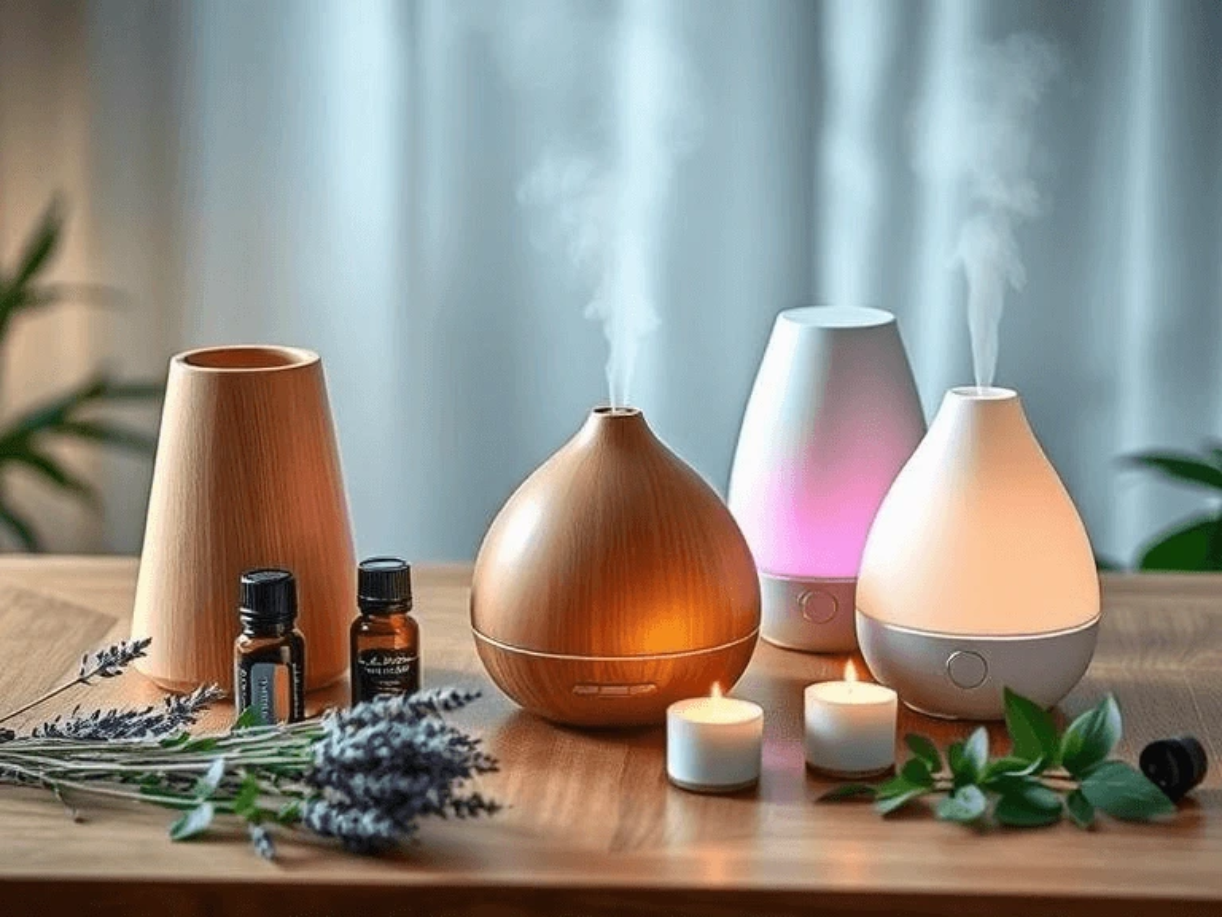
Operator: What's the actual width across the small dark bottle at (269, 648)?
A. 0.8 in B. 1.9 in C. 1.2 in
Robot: C
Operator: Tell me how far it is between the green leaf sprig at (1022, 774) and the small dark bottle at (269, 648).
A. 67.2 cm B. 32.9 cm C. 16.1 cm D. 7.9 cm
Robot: B
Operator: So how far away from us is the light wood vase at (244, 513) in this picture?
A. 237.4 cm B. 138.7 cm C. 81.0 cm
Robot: B
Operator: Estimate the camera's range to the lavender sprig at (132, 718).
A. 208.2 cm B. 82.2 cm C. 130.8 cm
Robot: C
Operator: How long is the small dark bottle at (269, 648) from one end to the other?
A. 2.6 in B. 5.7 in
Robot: A
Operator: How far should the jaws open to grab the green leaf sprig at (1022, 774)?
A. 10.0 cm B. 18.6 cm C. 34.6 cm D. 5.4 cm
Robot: D
